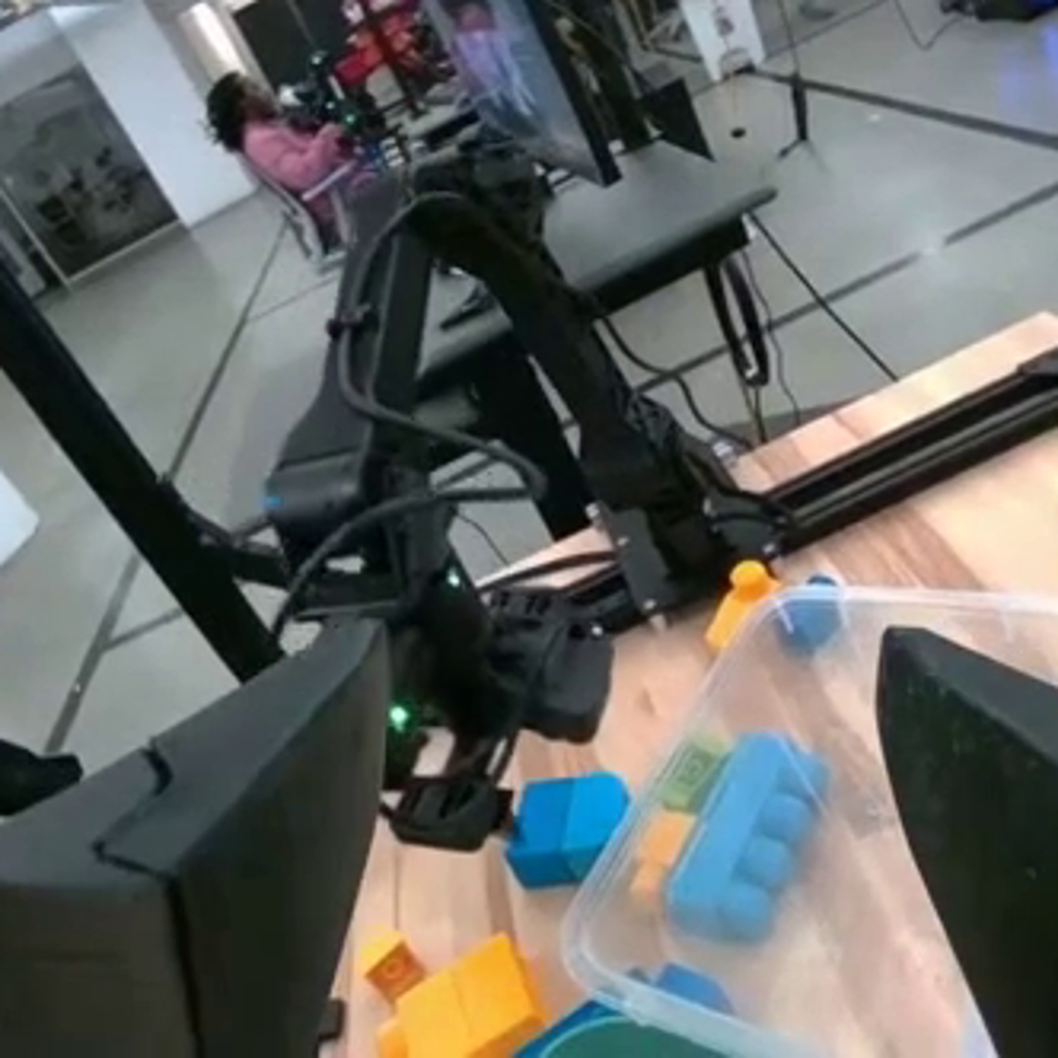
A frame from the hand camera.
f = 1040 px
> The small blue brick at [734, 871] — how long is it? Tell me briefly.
4.9 in.
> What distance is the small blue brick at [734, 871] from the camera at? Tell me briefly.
Its depth is about 23.6 in.
